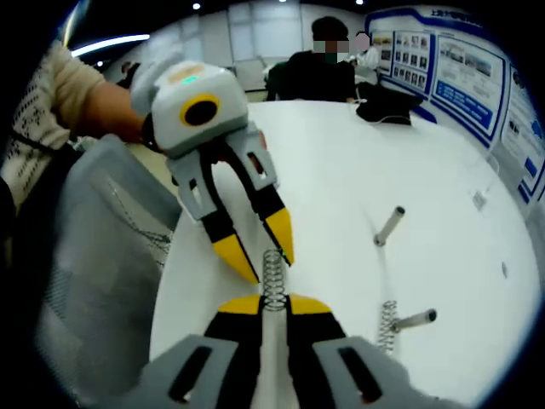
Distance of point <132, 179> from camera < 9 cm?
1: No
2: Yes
1
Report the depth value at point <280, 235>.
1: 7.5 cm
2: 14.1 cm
2
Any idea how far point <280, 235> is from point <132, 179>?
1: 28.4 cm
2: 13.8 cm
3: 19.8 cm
3
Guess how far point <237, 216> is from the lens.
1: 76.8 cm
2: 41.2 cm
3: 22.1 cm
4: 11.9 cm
3
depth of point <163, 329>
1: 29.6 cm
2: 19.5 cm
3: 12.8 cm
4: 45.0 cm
3
